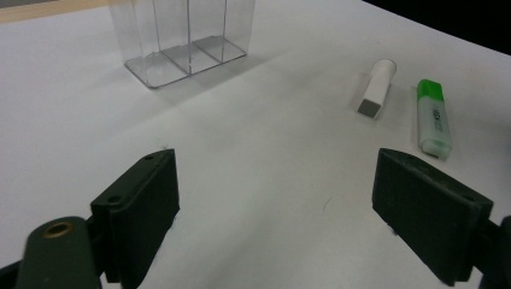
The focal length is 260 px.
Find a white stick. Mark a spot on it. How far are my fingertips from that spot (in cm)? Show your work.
Where the fingertips would meet: at (277, 161), depth ≈ 11.4 cm
White stick: at (379, 88), depth ≈ 26.4 cm
Ahead = object depth − fingertip depth = 26.4 − 11.4 = 15.0 cm
Right of the fingertips ≈ 11.5 cm
Down from the fingertips ≈ -6.4 cm
Distance = √(ahead² + right² + down²) = √(15.0² + 11.5² + (-6.4)²) = 20.0 cm
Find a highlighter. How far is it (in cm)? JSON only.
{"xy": [435, 117], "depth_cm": 25.4}
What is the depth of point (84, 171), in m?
0.176
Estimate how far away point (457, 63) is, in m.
0.386
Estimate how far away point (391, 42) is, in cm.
40.3
